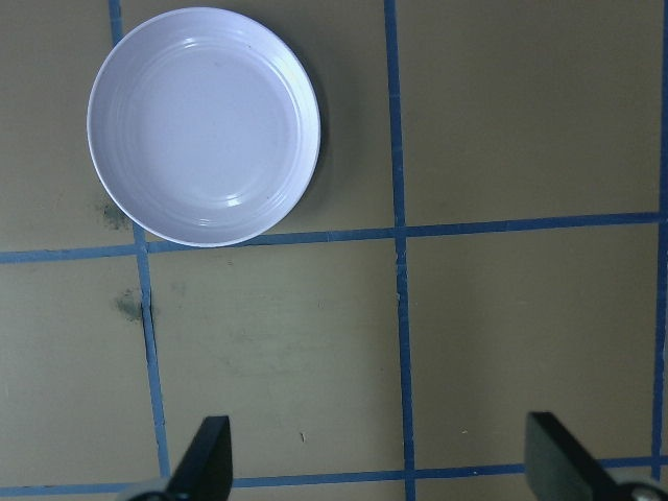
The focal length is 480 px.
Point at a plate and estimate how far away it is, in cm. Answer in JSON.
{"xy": [203, 124], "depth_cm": 43.0}
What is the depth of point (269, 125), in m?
0.429
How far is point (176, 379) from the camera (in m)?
0.462
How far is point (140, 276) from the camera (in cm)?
45.0
